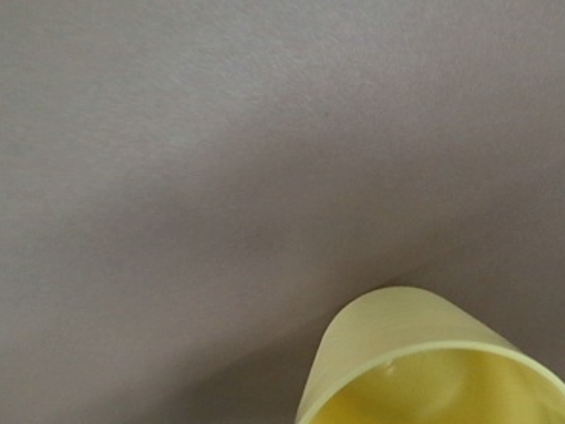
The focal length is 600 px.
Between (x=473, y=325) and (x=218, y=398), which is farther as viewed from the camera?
(x=218, y=398)

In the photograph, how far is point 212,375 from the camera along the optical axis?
218mm

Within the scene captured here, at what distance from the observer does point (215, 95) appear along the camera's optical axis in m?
0.200

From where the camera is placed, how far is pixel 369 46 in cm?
19.5

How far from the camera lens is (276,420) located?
0.725 feet

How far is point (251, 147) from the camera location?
202 mm

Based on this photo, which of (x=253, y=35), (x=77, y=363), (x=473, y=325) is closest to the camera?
(x=473, y=325)

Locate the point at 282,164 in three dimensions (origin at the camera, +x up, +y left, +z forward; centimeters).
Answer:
(1.6, -0.1, 20.3)

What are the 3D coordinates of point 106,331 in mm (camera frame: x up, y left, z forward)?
(-43, 62, 217)

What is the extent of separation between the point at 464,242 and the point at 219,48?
105mm

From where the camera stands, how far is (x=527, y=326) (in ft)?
0.688

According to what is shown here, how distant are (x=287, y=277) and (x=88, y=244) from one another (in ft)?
0.226

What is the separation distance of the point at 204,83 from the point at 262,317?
0.082 metres

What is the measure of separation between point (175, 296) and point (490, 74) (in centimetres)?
13.2

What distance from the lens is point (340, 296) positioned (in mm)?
211

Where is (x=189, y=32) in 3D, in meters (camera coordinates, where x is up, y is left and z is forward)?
(0.056, 0.029, 0.197)

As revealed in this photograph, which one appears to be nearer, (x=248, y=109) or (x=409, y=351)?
(x=409, y=351)

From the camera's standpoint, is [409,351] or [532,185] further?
[532,185]

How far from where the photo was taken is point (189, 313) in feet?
0.703

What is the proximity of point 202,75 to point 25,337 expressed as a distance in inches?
4.40

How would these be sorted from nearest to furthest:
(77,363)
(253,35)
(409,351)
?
(409,351), (253,35), (77,363)

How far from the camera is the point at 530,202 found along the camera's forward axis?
7.93 inches

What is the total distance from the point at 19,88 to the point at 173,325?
0.303 feet
